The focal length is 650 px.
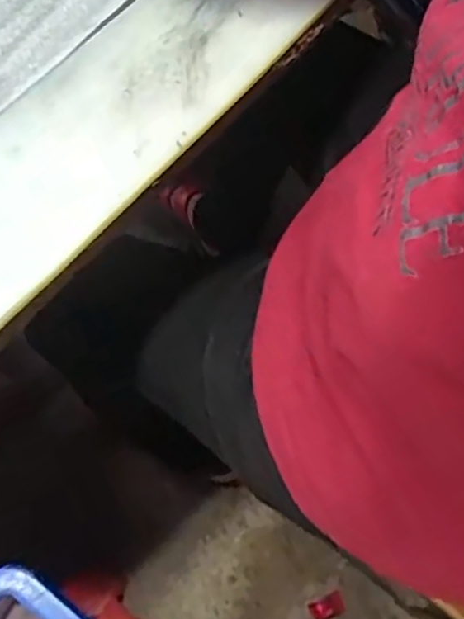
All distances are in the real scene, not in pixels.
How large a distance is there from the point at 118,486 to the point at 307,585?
28.1 centimetres

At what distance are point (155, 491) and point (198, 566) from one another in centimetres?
10.9

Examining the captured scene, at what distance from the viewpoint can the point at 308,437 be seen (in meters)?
0.39

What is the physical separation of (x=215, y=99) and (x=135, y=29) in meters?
0.07

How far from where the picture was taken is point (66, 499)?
90.8cm

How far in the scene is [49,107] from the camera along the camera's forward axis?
0.36 meters

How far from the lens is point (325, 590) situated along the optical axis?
0.92 m

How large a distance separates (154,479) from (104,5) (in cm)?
70.0

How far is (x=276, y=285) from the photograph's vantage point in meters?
0.43

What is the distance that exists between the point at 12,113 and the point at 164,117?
0.09 metres

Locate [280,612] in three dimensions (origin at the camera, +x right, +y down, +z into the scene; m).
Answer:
(0.062, 0.385, 0.913)

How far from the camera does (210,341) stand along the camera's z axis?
1.457 feet

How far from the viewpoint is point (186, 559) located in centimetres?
91.7

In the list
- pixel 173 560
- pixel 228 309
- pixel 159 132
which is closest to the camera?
pixel 159 132

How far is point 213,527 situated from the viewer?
0.93 m

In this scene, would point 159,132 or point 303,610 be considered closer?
point 159,132

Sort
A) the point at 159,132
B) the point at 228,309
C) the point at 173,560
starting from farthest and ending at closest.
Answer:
the point at 173,560 > the point at 228,309 > the point at 159,132

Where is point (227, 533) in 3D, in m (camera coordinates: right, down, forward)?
(-0.006, 0.294, 0.931)

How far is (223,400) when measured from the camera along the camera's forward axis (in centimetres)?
42.9

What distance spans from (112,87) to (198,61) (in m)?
0.05

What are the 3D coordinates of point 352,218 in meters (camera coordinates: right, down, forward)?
(0.060, -0.046, 0.321)

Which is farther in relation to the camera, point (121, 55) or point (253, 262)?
point (253, 262)
